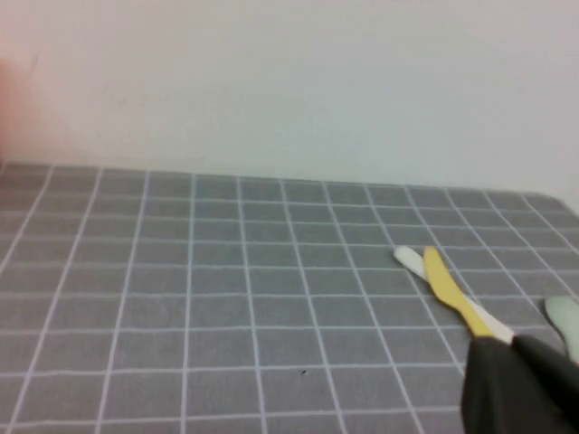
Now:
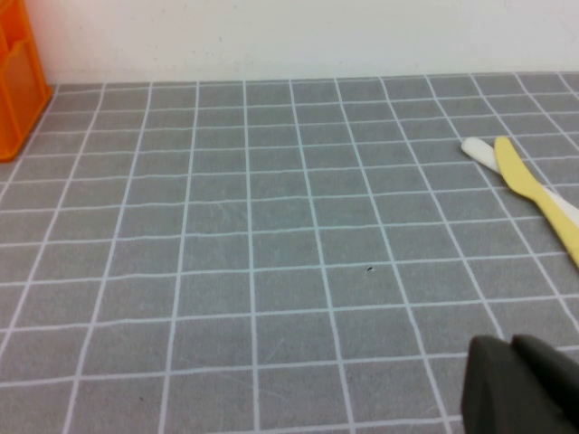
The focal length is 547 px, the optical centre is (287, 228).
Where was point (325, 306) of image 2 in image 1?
[257, 411]
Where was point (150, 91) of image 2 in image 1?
[99, 177]
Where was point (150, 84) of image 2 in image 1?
[100, 169]
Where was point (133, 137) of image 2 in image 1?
[76, 223]
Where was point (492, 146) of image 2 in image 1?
[422, 255]
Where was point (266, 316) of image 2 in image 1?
[197, 420]
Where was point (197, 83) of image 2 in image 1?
[147, 172]
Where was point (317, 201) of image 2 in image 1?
[256, 299]
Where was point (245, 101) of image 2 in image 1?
[193, 194]
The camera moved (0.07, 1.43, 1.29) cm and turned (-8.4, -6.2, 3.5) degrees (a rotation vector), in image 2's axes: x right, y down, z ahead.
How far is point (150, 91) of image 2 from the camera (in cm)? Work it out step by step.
In image 1: (99, 177)
Lens distortion: small
Corrected for the turn = (99, 177) rotated by (8.4, 6.2, -3.5) degrees = (154, 107)
Shift in y = 107 − 91 = 16 px
Pixels from centre = 107 − 228 = -121 px
Depth = (focal length × move down − pixels from centre × move ahead) / shift = (547 × 1.43 − (-121) × 1.29) / 16 = (782.21 − (-156.09)) / 16 = 938.3 / 16 = 58.6 cm
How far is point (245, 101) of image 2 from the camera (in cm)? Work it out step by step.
In image 1: (193, 194)
Lens distortion: small
Corrected for the turn = (193, 194) rotated by (8.4, 6.2, -3.5) degrees = (248, 117)
Shift in y = 117 − 101 = 16 px
Pixels from centre = 117 − 228 = -111 px
Depth = (focal length × move down − pixels from centre × move ahead) / shift = (547 × 1.43 − (-111) × 1.29) / 16 = (782.21 − (-143.19)) / 16 = 925.4 / 16 = 57.8 cm
